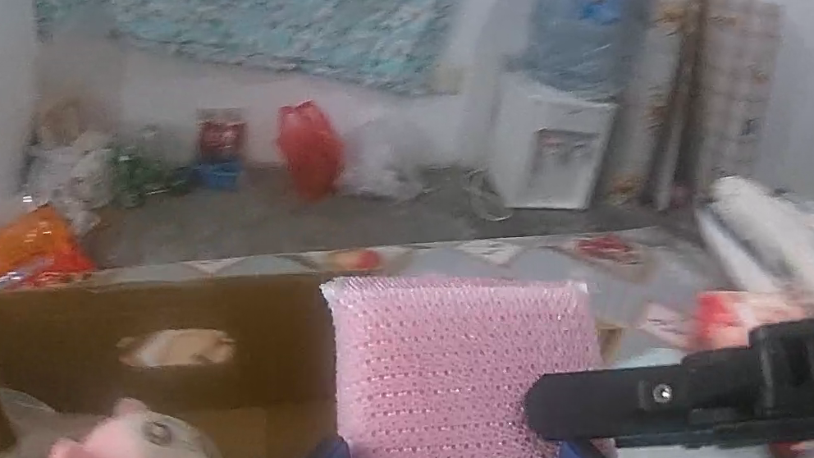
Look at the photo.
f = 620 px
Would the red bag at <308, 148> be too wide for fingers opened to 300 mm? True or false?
False

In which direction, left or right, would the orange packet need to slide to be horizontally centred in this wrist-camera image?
Right

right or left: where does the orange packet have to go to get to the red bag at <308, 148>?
Right

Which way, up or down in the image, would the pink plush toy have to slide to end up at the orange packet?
Up

